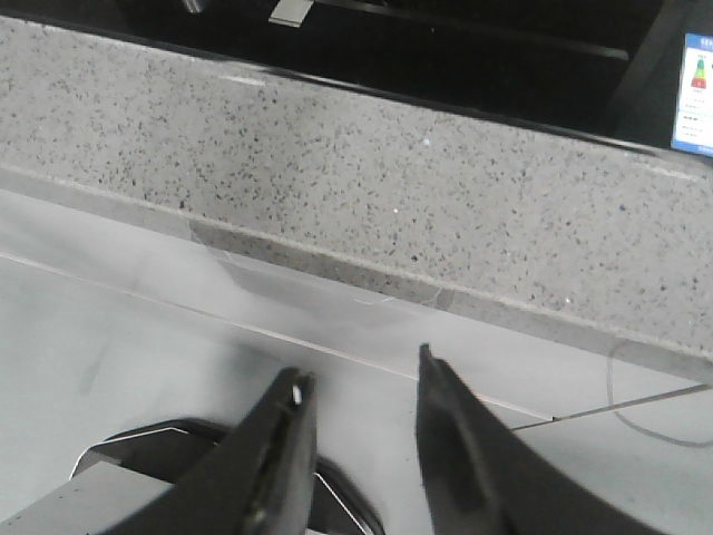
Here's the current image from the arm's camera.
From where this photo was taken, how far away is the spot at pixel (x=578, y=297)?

Looks like 235 mm.

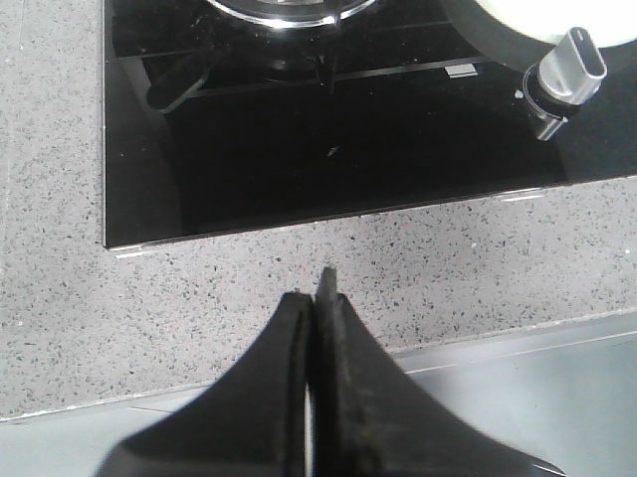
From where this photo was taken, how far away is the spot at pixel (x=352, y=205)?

Looks like 305 mm.

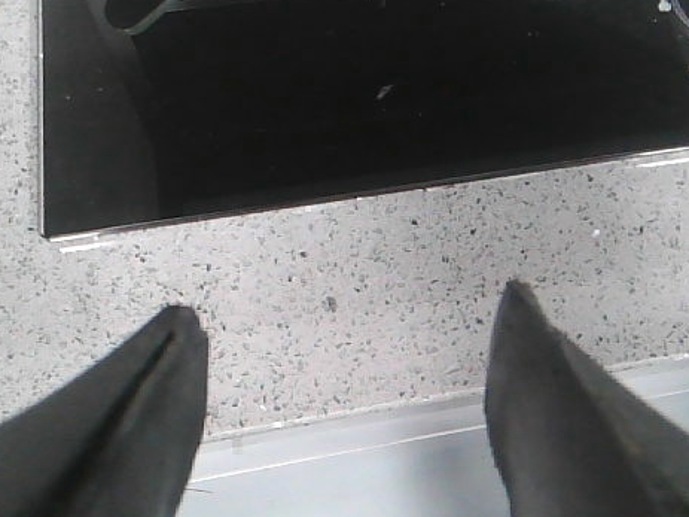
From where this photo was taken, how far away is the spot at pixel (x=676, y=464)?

Looks like 75 mm.

